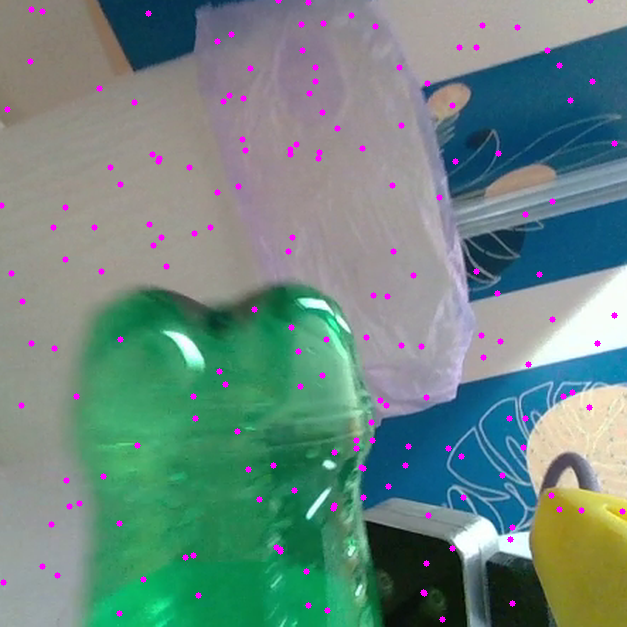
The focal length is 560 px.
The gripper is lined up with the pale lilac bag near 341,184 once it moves 4.1 cm right and 1.7 cm up.
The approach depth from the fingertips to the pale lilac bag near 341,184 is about 17.3 cm.
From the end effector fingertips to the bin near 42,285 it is 21.7 cm.
